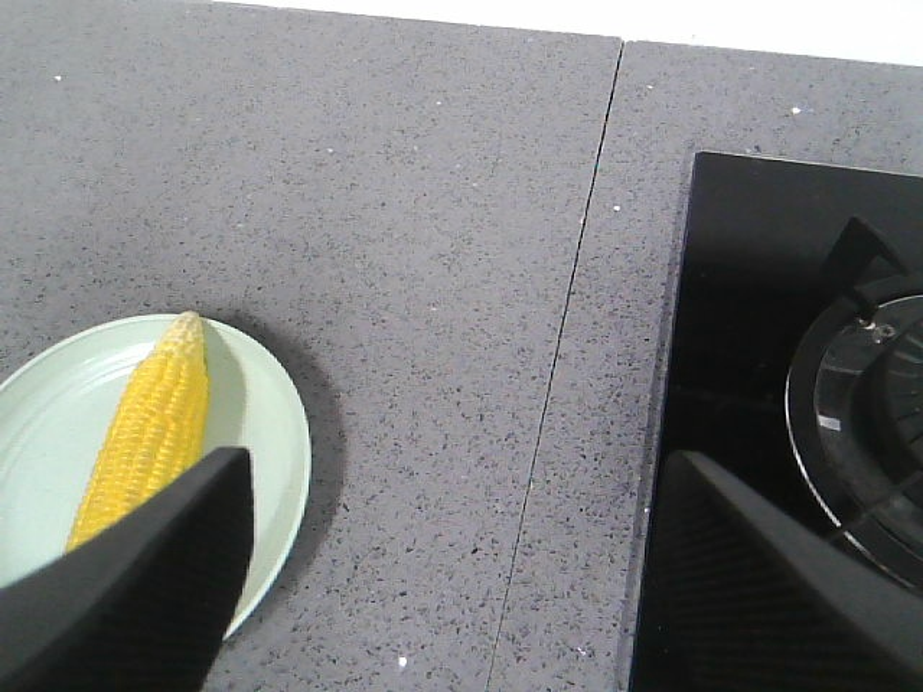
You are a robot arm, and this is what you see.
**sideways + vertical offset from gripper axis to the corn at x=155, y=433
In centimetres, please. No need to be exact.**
15 to the left, 10 down

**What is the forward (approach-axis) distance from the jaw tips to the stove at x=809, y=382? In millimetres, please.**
230

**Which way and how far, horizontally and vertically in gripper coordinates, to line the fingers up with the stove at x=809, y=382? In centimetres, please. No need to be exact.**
18 to the right, 9 down

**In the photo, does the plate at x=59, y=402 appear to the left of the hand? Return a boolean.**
true

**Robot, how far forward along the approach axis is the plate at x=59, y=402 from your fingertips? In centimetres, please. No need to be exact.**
26

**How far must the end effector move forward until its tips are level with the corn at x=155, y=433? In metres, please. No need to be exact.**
0.20

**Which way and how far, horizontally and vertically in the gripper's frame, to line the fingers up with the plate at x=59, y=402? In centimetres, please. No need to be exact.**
22 to the left, 12 down

